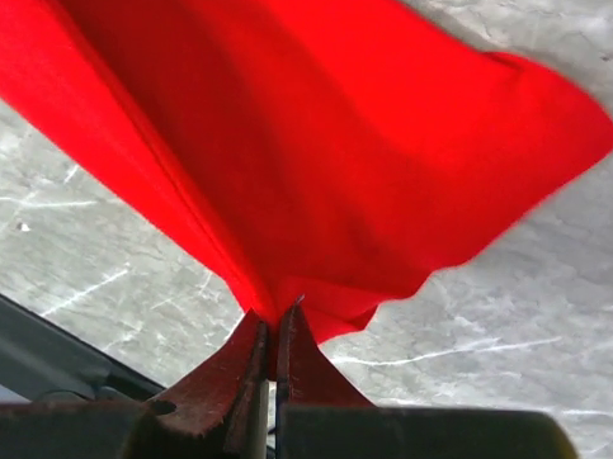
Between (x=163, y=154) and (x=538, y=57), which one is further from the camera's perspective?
(x=163, y=154)

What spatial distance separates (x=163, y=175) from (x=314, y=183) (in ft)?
0.177

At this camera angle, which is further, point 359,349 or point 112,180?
point 359,349

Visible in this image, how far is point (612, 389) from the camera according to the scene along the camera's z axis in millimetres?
201

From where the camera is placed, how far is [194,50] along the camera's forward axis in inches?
6.04

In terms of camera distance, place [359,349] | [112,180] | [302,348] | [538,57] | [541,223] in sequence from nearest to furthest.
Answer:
[302,348]
[538,57]
[541,223]
[112,180]
[359,349]

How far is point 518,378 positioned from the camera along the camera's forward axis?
0.211 m

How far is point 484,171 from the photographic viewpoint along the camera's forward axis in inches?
6.02

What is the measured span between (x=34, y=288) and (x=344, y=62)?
0.731 feet

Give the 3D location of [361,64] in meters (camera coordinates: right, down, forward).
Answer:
(0.015, -0.047, 0.143)

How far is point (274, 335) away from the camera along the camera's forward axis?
11.6 cm

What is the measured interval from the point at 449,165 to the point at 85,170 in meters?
0.145

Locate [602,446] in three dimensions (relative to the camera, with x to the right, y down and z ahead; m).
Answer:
(0.135, 0.099, 0.224)

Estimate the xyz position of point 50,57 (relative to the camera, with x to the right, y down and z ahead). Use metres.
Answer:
(-0.083, -0.056, 0.162)

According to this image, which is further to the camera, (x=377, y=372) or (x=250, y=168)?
(x=377, y=372)

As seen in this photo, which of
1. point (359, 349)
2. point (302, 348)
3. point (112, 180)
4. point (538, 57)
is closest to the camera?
point (302, 348)

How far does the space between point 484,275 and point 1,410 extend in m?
0.173

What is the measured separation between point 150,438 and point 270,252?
0.150 metres

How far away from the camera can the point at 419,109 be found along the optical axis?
147mm

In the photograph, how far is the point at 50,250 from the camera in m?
0.246

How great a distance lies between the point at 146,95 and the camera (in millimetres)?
163

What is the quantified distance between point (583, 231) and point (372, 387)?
0.414 ft

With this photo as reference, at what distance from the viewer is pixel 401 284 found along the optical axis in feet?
0.621
